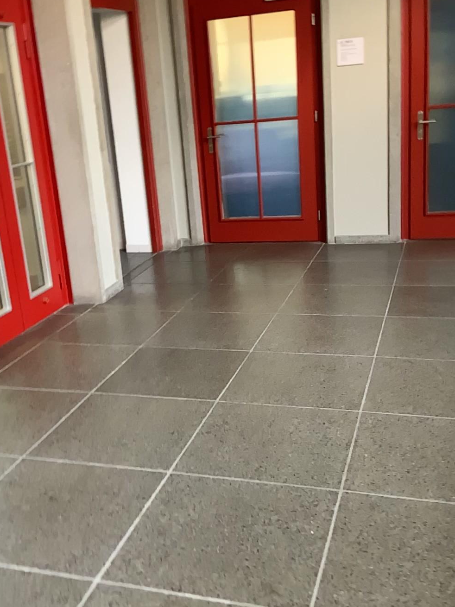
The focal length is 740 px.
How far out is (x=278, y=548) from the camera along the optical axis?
2.49 metres

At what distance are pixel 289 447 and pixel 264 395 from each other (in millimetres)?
546

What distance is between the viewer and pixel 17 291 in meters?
4.77

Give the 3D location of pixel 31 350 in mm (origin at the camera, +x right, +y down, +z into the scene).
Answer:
(-1194, 286, 4464)

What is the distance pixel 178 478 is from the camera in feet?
9.69

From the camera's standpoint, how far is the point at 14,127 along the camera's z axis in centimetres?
474

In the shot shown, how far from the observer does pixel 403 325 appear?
14.7ft

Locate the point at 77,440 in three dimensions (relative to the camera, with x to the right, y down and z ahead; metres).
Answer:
(-0.68, 0.62, 3.33)

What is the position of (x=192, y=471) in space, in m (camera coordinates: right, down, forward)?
(-0.15, 0.68, 3.00)

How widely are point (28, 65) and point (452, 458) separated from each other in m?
3.64

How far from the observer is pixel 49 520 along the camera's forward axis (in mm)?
2725

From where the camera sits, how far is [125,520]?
8.85 ft

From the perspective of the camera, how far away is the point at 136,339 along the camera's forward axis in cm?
452

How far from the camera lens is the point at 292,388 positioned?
372cm
